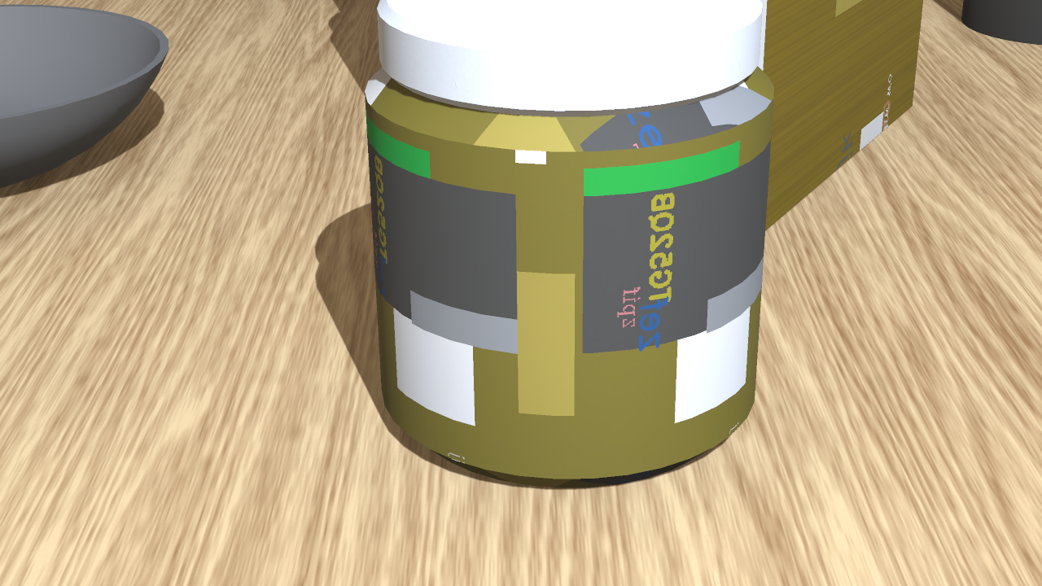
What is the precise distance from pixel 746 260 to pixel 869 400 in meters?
0.063

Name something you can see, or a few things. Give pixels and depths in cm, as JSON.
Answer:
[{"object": "jar", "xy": [569, 230], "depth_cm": 29.1}]

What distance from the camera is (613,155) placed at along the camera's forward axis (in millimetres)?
285

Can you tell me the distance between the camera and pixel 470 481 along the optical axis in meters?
0.325

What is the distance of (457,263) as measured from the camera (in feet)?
0.987

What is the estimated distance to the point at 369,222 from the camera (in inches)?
18.22

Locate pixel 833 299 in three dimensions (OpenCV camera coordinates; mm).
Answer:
(86, 2, 408)

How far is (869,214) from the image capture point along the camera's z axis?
1.525 feet

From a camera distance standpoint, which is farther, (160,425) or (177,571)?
(160,425)

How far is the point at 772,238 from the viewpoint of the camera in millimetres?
448

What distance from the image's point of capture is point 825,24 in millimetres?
459

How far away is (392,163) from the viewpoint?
30.6 centimetres

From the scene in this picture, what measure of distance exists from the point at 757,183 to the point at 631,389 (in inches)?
2.00

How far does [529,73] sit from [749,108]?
0.162 ft

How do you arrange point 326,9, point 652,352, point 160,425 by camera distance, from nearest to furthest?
point 652,352, point 160,425, point 326,9

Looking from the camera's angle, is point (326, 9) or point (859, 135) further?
point (326, 9)

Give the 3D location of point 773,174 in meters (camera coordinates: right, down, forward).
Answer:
(0.076, -0.036, 0.447)

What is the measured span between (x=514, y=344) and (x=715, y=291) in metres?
0.044
